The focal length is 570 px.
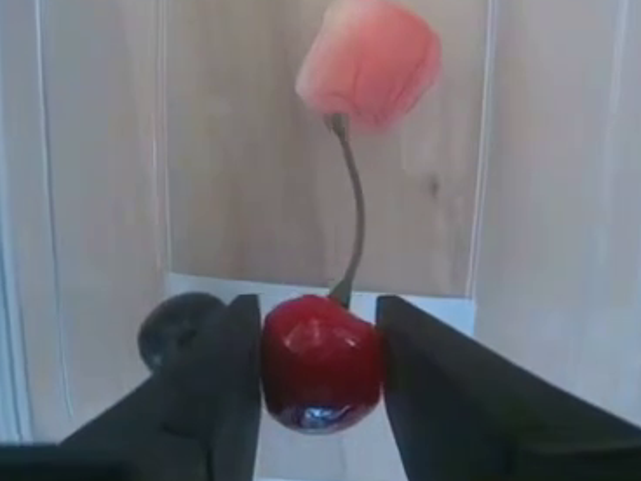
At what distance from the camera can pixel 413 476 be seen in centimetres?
9.0

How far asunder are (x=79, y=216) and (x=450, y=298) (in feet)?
0.339

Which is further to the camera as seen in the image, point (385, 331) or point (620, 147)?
point (620, 147)

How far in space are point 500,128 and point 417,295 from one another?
0.047m

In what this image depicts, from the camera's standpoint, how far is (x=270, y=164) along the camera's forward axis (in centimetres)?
14.8

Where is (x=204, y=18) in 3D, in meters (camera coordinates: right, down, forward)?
(-0.030, -0.057, 0.142)

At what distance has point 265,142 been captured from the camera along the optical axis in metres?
0.147

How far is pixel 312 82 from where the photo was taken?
5.51 inches

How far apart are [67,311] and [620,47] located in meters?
0.160

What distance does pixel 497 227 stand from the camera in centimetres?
14.9

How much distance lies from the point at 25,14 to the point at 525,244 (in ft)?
0.474

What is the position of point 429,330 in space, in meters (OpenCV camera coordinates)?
(0.017, 0.014, 0.090)

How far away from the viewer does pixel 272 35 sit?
0.467 ft

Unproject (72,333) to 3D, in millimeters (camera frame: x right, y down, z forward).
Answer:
(-72, 27, 159)

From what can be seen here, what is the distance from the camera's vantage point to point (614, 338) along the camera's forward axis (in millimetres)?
153

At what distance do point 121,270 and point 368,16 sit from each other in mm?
93

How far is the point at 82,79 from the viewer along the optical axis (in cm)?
14.6

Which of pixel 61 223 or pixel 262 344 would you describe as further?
pixel 61 223

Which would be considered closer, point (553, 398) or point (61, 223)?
point (553, 398)

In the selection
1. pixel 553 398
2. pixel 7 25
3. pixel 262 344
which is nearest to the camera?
pixel 553 398

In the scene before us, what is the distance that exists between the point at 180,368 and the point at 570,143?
115mm

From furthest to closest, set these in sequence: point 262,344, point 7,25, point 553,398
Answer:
point 7,25, point 262,344, point 553,398

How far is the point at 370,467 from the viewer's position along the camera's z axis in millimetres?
162
